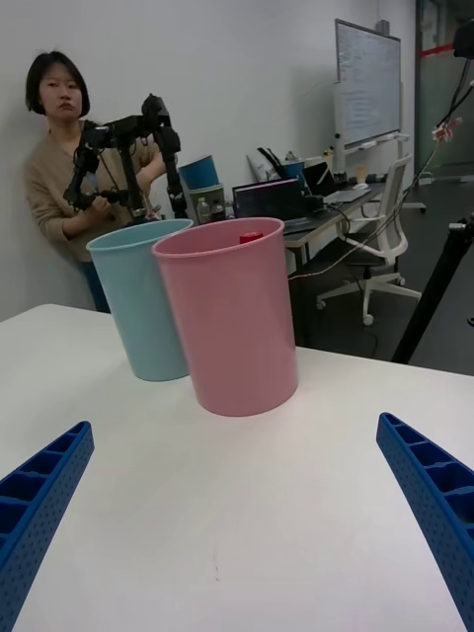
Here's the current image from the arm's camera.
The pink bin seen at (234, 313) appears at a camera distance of 0.434 meters.
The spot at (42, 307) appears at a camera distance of 1.066 meters.
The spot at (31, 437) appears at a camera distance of 0.521 meters.
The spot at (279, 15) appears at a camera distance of 2.627 meters.
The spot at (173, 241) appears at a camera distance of 0.515 meters.
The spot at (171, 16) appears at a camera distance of 1.922 meters.
